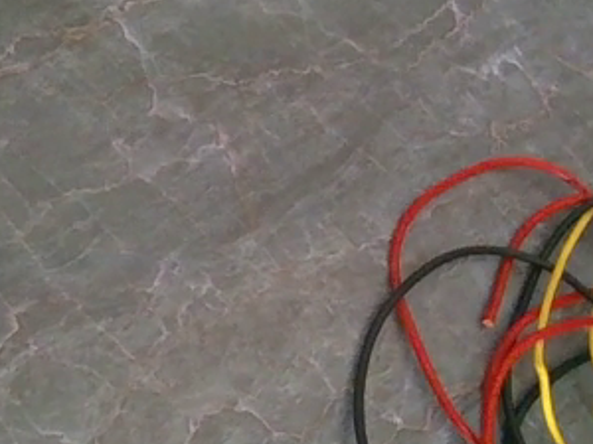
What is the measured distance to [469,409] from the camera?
0.832 feet

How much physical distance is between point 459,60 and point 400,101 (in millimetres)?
37

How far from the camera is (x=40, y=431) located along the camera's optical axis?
209 mm

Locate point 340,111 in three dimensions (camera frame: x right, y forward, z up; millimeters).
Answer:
(16, 281, 40)

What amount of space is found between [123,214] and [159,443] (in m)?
0.069

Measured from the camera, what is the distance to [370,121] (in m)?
0.284

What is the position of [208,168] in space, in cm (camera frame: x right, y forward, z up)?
(-2.9, 25.5, 1.8)

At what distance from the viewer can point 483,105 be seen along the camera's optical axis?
0.304 meters

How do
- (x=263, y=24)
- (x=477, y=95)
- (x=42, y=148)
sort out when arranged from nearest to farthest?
(x=42, y=148)
(x=263, y=24)
(x=477, y=95)

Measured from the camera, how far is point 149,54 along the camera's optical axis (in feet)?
0.866

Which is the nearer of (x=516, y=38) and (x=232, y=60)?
(x=232, y=60)

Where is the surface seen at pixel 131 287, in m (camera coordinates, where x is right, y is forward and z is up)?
(-0.049, 0.232, -0.019)

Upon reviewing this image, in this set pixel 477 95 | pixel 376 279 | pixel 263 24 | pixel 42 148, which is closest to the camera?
pixel 42 148

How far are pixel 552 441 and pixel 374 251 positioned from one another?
83 mm

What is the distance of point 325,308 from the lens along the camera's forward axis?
0.820ft

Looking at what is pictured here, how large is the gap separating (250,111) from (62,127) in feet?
0.211

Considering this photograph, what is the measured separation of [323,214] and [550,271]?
0.083 meters

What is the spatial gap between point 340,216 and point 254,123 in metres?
0.044

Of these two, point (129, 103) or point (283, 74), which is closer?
point (129, 103)

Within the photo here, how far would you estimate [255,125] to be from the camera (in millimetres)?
267

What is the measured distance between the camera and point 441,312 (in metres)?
0.264

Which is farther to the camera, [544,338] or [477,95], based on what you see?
[477,95]

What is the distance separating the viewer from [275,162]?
264 millimetres
